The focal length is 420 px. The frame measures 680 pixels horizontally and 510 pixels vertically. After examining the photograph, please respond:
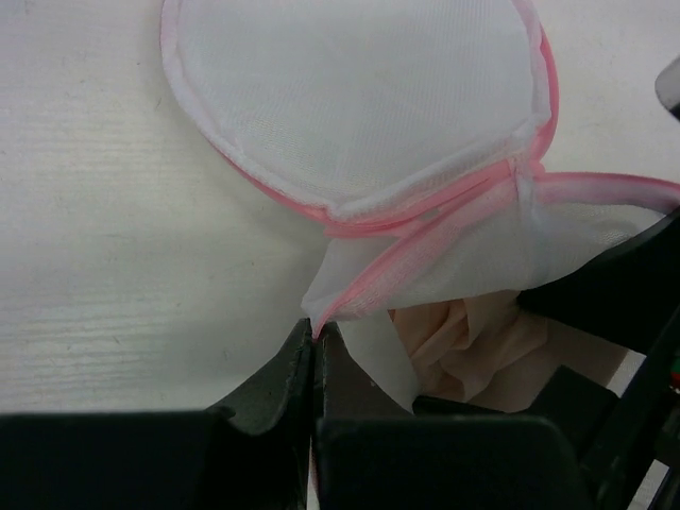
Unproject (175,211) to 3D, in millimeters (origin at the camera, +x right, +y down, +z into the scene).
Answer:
(-74, -20, 178)

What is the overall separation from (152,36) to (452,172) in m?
0.14

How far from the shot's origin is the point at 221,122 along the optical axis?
17.6 centimetres

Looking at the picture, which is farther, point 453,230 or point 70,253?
point 70,253

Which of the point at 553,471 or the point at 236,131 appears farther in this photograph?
the point at 236,131

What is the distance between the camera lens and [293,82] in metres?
0.18

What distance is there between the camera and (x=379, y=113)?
17.7 centimetres

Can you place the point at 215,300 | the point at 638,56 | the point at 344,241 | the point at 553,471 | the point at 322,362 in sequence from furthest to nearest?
the point at 638,56
the point at 215,300
the point at 344,241
the point at 322,362
the point at 553,471

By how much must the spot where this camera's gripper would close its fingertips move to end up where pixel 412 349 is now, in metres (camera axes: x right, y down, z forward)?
(0.037, 0.015, 0.033)

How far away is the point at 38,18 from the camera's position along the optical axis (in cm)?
15.8

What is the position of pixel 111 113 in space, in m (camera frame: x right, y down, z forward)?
(-0.096, -0.059, 0.168)

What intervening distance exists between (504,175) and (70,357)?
189mm

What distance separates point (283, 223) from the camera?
19.2 cm

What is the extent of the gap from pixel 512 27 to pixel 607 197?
0.09 meters

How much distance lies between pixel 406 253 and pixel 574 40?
0.618ft

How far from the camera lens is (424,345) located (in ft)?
0.59

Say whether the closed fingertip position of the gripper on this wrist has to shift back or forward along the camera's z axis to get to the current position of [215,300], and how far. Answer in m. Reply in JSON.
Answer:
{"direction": "forward", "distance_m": 0.038}

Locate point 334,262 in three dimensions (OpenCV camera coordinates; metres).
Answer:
(-0.005, 0.002, 0.157)

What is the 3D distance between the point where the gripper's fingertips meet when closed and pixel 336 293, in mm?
19

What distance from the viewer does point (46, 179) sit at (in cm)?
16.3

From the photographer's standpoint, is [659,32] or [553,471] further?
[659,32]

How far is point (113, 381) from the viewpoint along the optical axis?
177 mm

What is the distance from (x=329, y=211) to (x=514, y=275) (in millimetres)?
74

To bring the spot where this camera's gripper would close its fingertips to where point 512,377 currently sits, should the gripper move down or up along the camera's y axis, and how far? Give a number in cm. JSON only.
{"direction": "down", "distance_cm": 3.2}

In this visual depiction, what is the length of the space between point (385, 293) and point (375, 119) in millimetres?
81

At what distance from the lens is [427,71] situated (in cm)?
18.3

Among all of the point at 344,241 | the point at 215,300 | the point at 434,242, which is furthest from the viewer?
the point at 215,300
